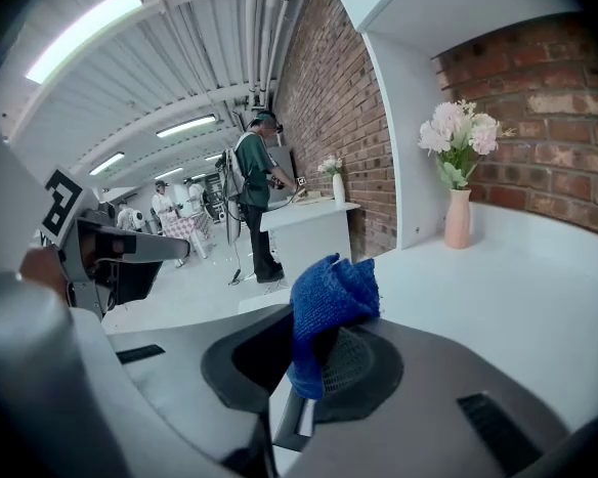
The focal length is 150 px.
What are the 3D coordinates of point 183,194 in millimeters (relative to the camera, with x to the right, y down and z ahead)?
(-3272, -1203, 3781)

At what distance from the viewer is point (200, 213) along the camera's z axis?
277.0 centimetres

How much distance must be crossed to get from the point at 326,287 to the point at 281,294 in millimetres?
213

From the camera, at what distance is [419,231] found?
0.314 meters

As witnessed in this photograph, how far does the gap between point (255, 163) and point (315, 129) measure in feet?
1.954

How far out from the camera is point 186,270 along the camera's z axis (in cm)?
237.4

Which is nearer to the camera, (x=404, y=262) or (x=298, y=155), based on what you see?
(x=404, y=262)

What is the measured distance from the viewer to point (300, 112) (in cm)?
133.8

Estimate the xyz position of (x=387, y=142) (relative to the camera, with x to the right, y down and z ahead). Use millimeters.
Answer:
(385, -420, 551)

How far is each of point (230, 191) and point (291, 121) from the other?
4.194ft

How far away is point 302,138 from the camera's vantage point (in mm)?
1540

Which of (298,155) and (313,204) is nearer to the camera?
(313,204)

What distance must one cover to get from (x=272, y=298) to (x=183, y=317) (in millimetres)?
1719

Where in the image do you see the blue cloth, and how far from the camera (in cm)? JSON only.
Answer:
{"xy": [331, 292], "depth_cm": 8.3}

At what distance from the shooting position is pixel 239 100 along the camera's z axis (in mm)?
2368

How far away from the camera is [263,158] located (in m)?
1.158

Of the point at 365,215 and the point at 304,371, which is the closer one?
the point at 304,371

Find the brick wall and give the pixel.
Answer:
[550, 115]

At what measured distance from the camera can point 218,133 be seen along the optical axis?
332.6 cm
